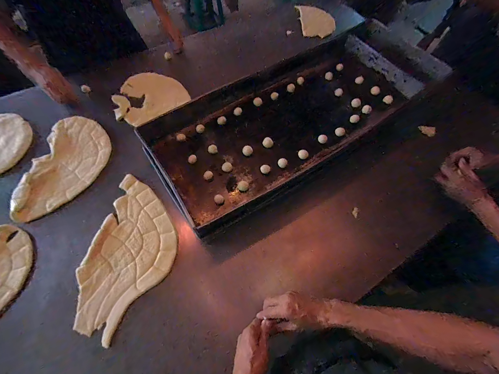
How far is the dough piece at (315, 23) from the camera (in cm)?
110.1
